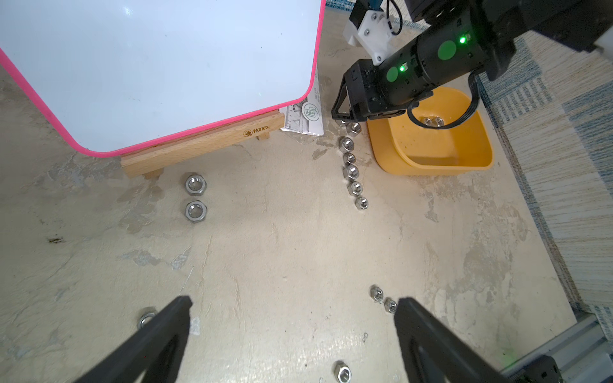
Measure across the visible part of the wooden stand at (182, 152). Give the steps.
True span: about 18.2 cm
Opposite edges: (124, 170), (284, 123)
Span in the image = sqrt((284 - 124)^2 + (170 - 123)^2) = 167 px
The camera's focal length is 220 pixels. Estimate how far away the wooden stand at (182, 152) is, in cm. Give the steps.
Distance = focal length * true span / span in the image = 220 * 18.2 / 167 = 24.0 cm
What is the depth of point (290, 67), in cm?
26.3
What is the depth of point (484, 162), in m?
0.416
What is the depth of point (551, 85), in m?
0.502
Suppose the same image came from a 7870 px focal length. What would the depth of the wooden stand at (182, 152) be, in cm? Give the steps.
Distance = focal length * true span / span in the image = 7870 * 18.2 / 167 = 857.7 cm
